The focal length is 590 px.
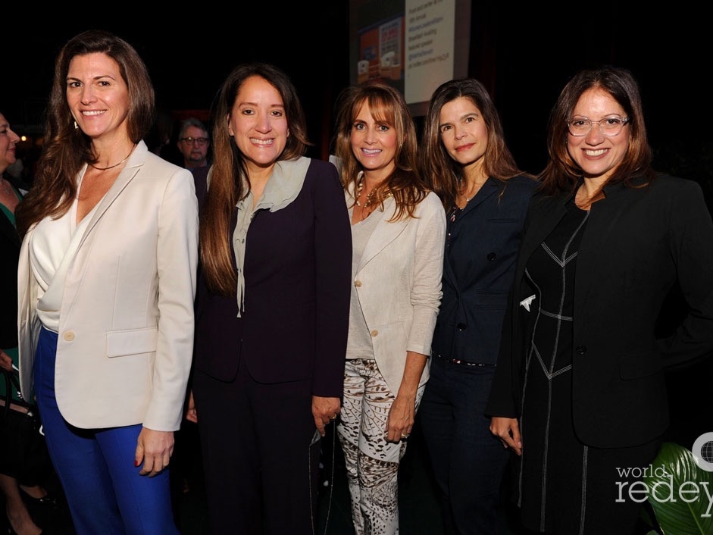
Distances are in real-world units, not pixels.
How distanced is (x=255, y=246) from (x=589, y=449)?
3.39ft

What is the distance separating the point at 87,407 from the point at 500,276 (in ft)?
4.05

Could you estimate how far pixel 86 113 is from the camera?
5.02 feet

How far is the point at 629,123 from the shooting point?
61.2 inches

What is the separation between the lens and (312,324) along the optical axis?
172 centimetres

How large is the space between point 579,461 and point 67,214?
1486 mm

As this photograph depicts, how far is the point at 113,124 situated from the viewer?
155 cm

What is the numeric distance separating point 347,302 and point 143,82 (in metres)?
0.82

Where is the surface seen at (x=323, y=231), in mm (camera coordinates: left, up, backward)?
(95, 103, -1695)

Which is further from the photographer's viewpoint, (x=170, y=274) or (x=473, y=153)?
(x=473, y=153)

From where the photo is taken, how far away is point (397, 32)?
539 cm

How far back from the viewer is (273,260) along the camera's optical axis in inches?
65.1

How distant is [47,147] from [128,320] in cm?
60

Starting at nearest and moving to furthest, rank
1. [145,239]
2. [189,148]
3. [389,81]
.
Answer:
[145,239] → [189,148] → [389,81]

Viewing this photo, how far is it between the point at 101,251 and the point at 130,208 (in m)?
0.13

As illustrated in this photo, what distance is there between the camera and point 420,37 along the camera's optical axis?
16.1 feet

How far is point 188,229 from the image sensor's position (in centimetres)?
148

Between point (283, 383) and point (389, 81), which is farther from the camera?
point (389, 81)

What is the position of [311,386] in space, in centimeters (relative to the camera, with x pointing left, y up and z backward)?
(13, -35, -173)

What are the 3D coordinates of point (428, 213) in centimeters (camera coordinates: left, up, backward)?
(-23, 17, -188)

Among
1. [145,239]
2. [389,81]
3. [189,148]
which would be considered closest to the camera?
[145,239]

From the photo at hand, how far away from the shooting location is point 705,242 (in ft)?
4.54

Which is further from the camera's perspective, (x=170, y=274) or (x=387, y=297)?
(x=387, y=297)
